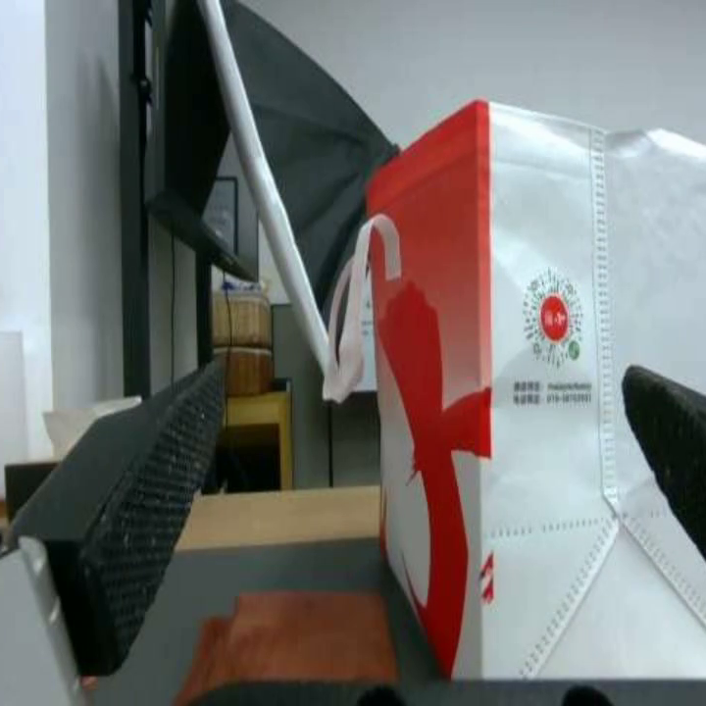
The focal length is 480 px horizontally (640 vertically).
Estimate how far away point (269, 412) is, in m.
2.48
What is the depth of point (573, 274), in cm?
31.3
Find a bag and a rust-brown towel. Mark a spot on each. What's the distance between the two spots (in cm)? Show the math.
Bag: at (552, 253), depth ~ 30.8 cm
Rust-brown towel: at (280, 635), depth ~ 38.2 cm
Offset in the image plane ~ 28.9 cm
Depth offset = 38.2 - 30.8 = 7.4 cm
Distance = sqrt(offset in the image plane**2 + depth offset**2) = sqrt(28.9**2 + 7.4**2) = 29.8 cm
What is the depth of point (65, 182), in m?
0.92
